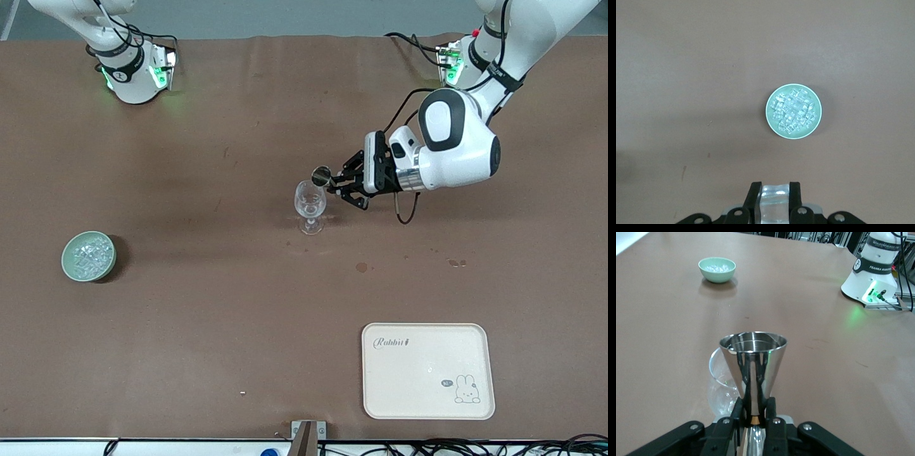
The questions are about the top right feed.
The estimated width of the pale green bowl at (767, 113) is 137 mm.
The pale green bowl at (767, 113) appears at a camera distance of 540 mm.
